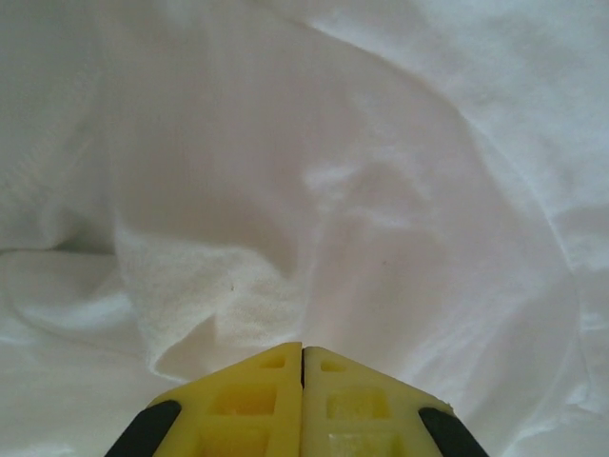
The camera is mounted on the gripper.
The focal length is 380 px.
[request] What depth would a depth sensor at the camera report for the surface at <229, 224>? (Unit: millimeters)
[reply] 106 millimeters
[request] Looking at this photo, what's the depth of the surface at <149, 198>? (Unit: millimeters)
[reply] 97 millimeters
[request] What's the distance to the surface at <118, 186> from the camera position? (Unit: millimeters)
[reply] 94 millimeters
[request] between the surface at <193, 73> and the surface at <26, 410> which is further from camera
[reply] the surface at <26, 410>
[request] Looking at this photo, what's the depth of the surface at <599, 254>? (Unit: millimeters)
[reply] 145 millimeters
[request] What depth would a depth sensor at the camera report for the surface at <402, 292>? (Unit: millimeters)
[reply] 134 millimeters
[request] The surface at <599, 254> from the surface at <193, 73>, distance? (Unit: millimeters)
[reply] 160 millimeters
